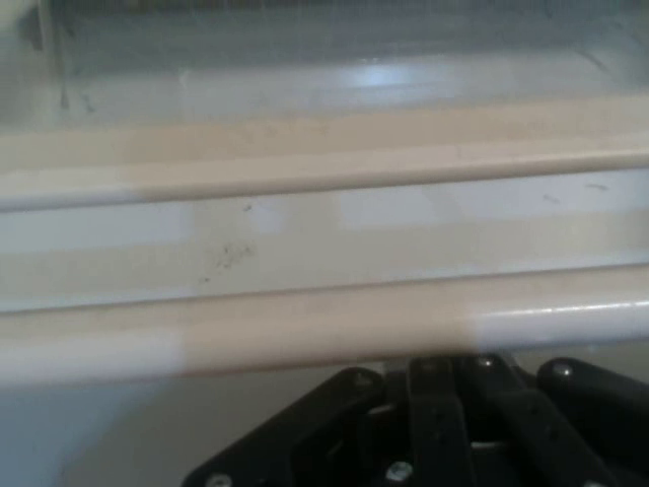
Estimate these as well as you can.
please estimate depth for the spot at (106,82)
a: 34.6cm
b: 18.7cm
a
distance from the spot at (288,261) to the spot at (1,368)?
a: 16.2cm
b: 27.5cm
a
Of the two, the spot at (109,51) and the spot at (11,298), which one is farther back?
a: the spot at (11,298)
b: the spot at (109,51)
b
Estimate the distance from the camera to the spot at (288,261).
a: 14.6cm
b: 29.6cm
b
